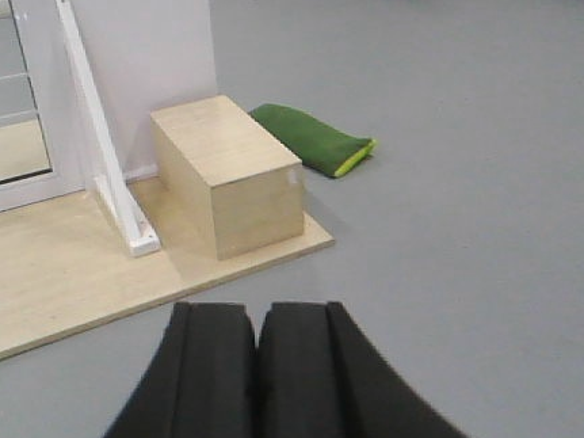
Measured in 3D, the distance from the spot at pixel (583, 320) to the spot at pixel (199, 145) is 3 feet.
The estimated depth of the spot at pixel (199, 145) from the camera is 5 feet.
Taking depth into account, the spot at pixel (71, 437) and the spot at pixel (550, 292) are 3 feet apart.
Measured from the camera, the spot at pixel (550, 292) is 5 feet away.
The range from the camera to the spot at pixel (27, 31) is 5 feet.
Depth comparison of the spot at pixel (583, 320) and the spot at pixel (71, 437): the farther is the spot at pixel (583, 320).
